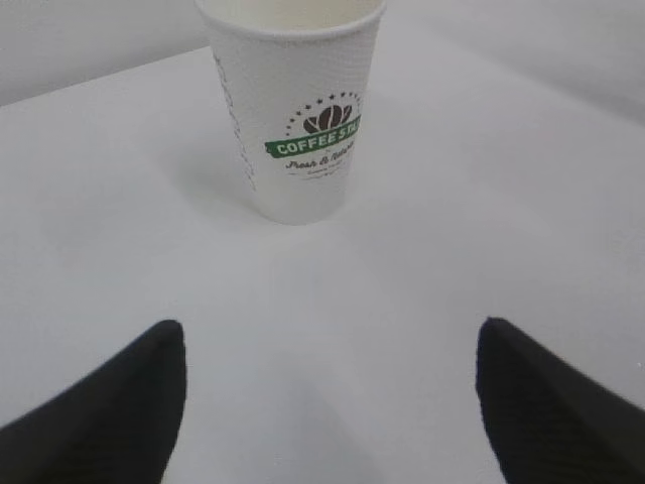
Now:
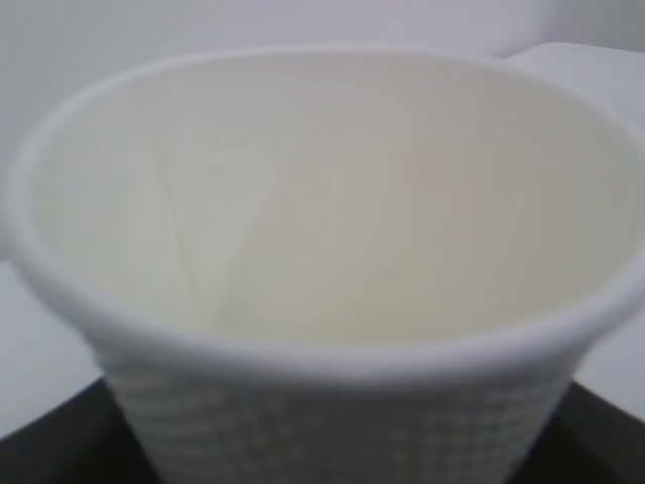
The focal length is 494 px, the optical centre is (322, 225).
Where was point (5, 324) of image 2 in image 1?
[156, 94]
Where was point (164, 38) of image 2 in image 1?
out of view
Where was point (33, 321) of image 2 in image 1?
[170, 94]
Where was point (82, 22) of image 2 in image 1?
out of view
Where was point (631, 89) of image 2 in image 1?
out of view
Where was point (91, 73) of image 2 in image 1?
out of view
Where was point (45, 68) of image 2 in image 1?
out of view
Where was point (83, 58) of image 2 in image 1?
out of view
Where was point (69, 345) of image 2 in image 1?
[189, 105]
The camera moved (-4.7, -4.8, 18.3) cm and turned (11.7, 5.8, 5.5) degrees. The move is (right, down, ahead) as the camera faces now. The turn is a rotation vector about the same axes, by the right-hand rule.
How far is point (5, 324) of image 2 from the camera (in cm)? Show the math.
Same point in image 1: (156, 94)
Lens distortion: small
Corrected for the turn = (156, 94) rotated by (-11.7, -5.8, -5.5) degrees = (97, 214)
Parallax in y = 214 − 324 = -110 px
Pixels from centre = 214 − 225 = -11 px
Depth = (focal length × move down − pixels from centre × move ahead) ÷ parallax = (494 × (-4.8) − (-11) × 18.3) ÷ (-110) = (-2371.2 − (-201.3)) ÷ (-110) = -2169.9 ÷ (-110) = 19.7 cm
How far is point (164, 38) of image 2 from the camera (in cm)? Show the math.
Same point in image 1: out of view, so can't triangulate
Depth by eye ≈ 27.4 cm
